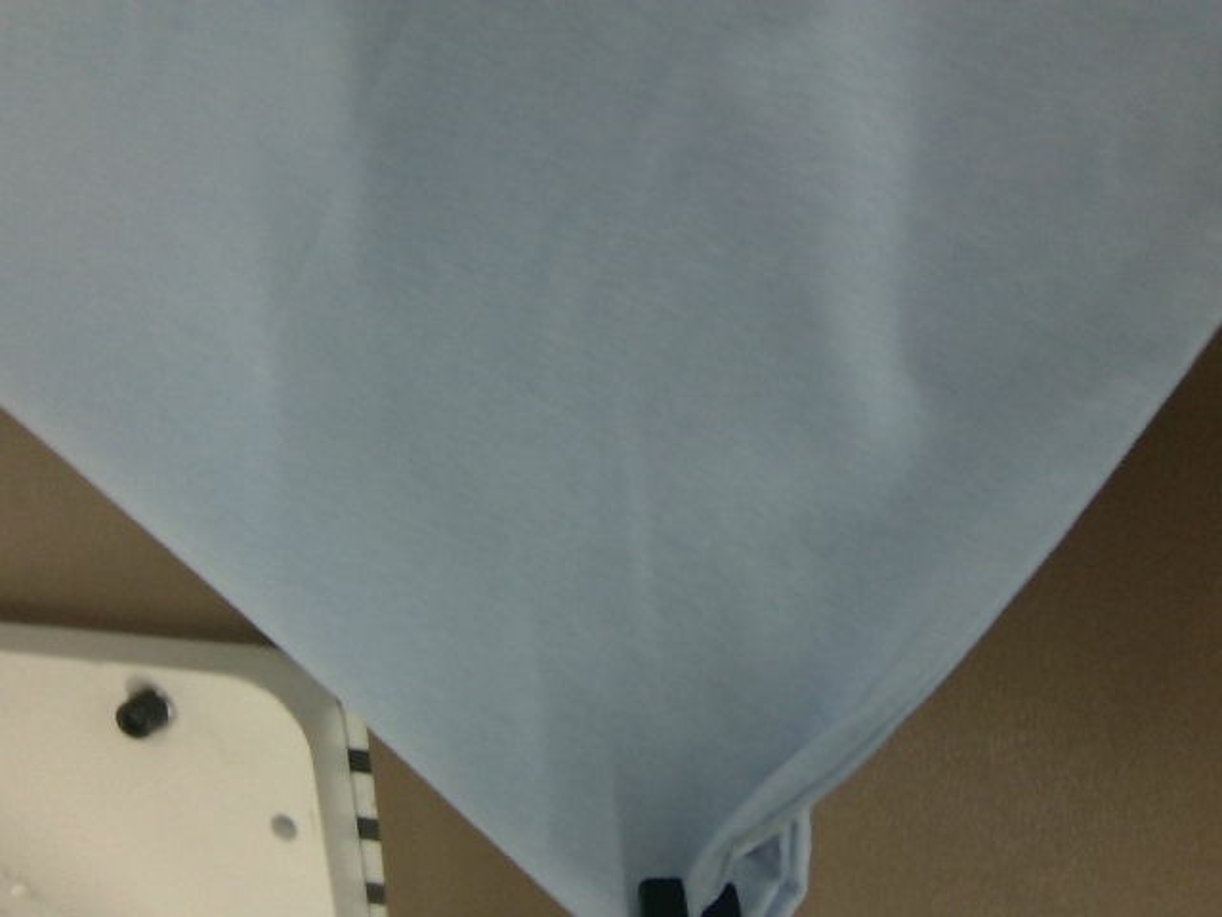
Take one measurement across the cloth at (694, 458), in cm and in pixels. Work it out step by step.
Real size ≈ 21.4 cm
Edge pixels: (65, 458), (1119, 458)
Size in the image = 1119 - 65 = 1054 px
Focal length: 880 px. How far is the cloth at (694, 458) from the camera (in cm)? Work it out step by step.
Depth = focal length × real size / size in the image = 880 × 21.4 / 1054 = 17.9 cm
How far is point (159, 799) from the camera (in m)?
0.23
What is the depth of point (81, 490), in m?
0.21
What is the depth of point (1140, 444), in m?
0.16
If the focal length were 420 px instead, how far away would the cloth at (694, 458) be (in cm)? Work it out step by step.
Depth = focal length × real size / size in the image = 420 × 21.4 / 1054 = 8.5 cm
